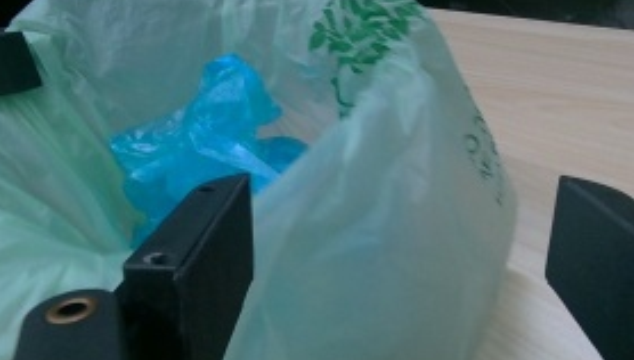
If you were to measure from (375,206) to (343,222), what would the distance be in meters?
0.014

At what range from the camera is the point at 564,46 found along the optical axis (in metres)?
0.400

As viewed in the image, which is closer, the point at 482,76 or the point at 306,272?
the point at 306,272

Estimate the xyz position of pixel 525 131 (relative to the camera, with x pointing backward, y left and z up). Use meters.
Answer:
(-0.344, -0.150, 0.035)

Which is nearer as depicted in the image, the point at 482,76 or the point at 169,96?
the point at 169,96

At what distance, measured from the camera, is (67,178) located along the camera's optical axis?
22.7cm

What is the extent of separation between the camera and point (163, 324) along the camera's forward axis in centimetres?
6.9

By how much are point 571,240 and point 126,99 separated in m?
0.220

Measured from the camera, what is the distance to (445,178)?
0.172 metres

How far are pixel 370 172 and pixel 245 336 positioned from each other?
60mm

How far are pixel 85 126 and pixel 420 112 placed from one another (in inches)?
6.39

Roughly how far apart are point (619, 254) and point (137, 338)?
0.238ft

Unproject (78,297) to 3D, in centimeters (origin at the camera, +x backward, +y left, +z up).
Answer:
(-6.9, 3.2, -1.6)

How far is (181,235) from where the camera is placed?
7.6 centimetres

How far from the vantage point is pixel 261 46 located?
0.252 m

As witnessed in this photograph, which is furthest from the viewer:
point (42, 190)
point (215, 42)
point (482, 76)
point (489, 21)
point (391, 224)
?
point (489, 21)

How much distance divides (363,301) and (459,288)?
0.155 ft

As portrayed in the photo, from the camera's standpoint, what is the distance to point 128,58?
24.6 centimetres

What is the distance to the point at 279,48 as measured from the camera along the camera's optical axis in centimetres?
24.9

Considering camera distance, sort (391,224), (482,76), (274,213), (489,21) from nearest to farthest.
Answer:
(274,213) < (391,224) < (482,76) < (489,21)

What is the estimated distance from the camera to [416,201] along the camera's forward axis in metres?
0.163

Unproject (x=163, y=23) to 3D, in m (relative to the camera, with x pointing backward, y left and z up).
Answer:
(-0.248, 0.075, 0.077)

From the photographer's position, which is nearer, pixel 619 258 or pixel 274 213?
pixel 619 258
